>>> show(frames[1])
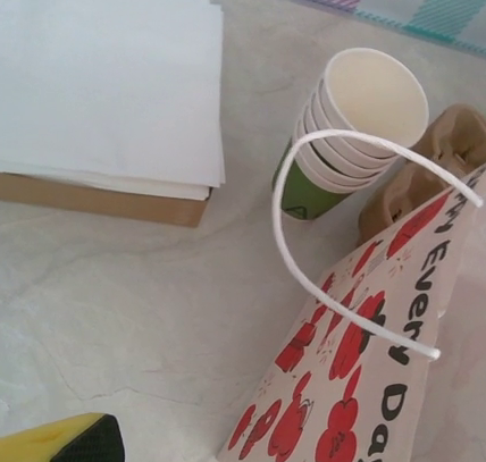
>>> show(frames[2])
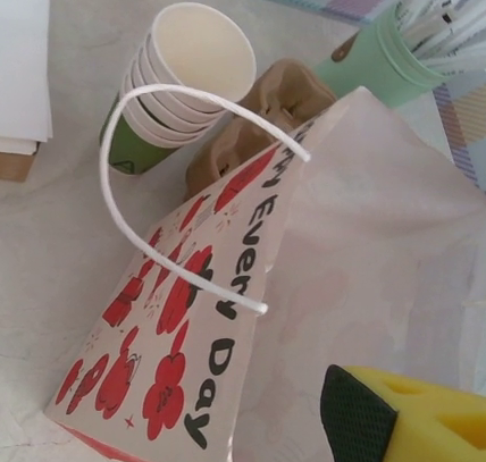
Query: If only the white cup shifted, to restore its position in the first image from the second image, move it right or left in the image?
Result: right
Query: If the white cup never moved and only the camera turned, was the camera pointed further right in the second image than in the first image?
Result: yes
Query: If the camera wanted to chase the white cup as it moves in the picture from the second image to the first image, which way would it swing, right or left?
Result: right
